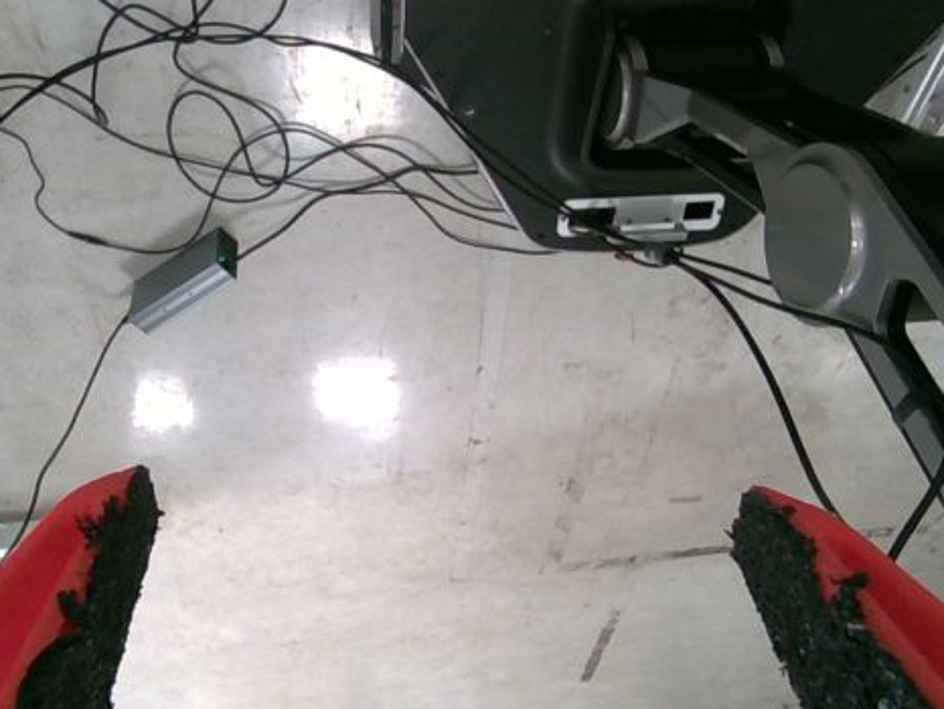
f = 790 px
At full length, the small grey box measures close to 23 cm.
